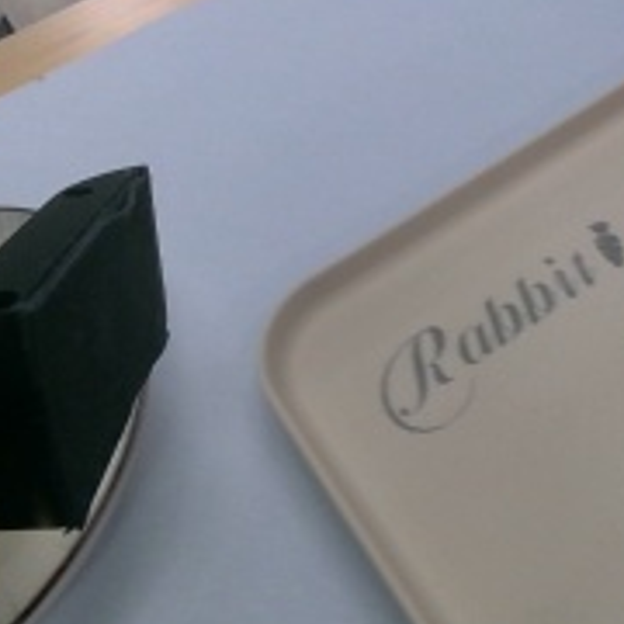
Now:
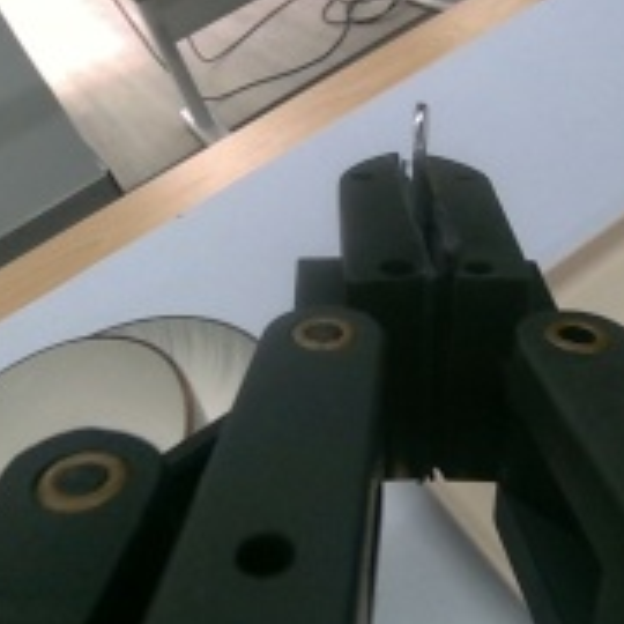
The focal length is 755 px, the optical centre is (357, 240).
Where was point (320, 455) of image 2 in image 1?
on the gripper
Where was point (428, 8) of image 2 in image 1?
out of view
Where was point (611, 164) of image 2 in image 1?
[550, 58]
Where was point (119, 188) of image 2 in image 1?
[16, 38]
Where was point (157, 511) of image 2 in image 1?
on the gripper
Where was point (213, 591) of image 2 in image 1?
on the gripper
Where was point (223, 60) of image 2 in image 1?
out of view
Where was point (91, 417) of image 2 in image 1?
out of view
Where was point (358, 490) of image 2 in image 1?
on the gripper
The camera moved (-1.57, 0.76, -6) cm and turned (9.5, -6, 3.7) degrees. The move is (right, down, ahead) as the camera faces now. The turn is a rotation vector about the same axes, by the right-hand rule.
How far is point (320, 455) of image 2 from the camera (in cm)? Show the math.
Same point in image 1: it moves with the camera, so can't triangulate
Estimated depth ≈ 6.2 cm
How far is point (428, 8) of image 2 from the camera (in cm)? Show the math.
Same point in image 1: out of view, so can't triangulate
Estimated depth ≈ 229.2 cm
